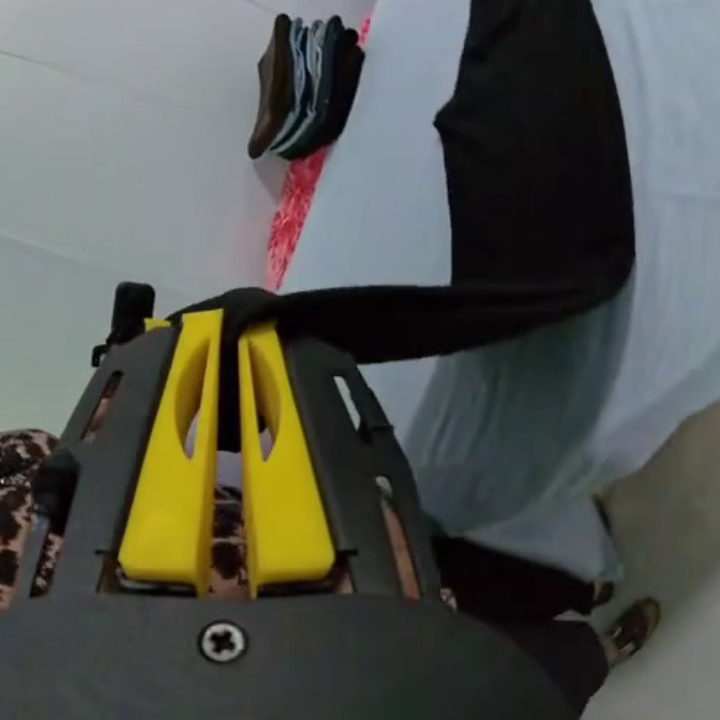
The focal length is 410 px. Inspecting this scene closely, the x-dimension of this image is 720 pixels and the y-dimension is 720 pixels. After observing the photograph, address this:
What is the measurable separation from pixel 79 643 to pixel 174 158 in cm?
147.7

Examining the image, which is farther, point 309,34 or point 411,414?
point 309,34

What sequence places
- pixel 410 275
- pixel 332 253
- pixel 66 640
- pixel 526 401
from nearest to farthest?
pixel 66 640, pixel 526 401, pixel 410 275, pixel 332 253

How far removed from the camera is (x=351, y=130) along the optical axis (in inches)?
40.74

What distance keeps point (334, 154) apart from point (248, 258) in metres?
0.499

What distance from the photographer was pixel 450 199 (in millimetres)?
653

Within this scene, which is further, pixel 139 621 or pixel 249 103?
pixel 249 103

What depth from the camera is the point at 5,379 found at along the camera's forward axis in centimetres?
98.1

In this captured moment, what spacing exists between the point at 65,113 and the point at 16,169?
256mm

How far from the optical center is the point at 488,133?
2.002ft

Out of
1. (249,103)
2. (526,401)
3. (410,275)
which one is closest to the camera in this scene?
(526,401)

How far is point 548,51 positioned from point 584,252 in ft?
1.140

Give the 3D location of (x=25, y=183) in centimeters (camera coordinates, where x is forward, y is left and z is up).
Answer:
(92.3, 103.4, 58.1)

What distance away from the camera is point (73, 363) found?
3.667 feet

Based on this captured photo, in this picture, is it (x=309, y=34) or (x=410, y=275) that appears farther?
(x=309, y=34)

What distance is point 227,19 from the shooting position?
118.8 cm

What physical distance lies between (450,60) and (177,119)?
3.123ft

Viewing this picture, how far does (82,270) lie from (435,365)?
1.143 m

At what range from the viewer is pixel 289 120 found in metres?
1.023

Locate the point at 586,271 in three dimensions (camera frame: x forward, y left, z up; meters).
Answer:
(0.457, -0.273, 0.097)

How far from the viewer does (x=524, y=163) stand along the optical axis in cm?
54.7

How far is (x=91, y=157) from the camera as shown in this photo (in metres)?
1.032

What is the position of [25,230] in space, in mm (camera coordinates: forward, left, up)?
(953, 1039, 422)
